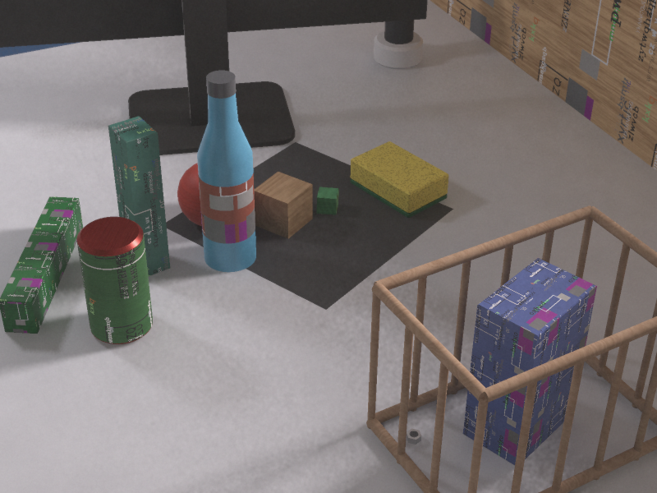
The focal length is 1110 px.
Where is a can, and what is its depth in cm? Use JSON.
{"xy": [115, 279], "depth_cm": 110.7}
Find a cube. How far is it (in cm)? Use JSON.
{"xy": [328, 200], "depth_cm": 134.7}
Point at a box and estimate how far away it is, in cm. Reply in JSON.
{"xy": [41, 266], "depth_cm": 119.8}
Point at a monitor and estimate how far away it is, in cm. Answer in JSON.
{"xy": [201, 48], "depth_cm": 144.5}
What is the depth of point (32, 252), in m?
1.218
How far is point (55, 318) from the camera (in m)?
1.195
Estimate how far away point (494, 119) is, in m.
1.552
